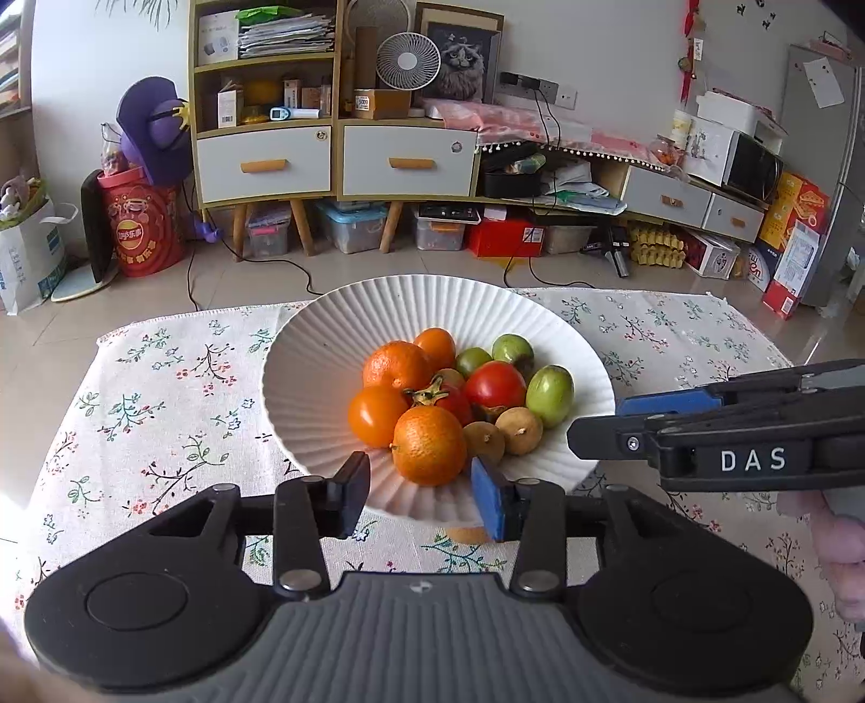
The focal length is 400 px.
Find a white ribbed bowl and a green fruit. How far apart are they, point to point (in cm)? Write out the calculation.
White ribbed bowl: pixel (311, 377), depth ≈ 23.2 cm
Green fruit: pixel (551, 389), depth ≈ 21.2 cm
Difference in the image plane ≈ 13.6 cm
Depth difference = 23.2 − 21.2 = 2.0 cm
Straight-line distance = √(difference in the image plane² + depth difference²) = √(13.6² + 2.0²) = 13.7 cm
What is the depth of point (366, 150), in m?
0.92
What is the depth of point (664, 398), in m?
0.17
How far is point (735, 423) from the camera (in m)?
0.08
